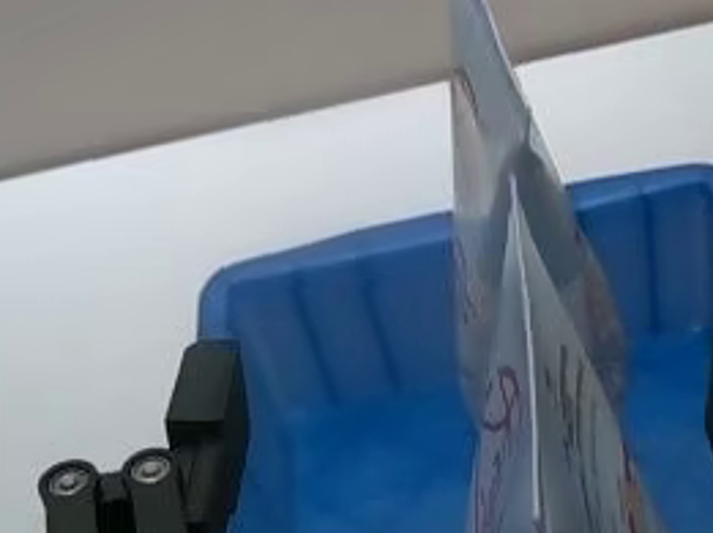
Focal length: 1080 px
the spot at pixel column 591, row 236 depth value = 364 millimeters.
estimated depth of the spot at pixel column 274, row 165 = 511 millimeters.
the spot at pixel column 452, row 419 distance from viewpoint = 389 millimeters.
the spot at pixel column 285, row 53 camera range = 530 millimeters.
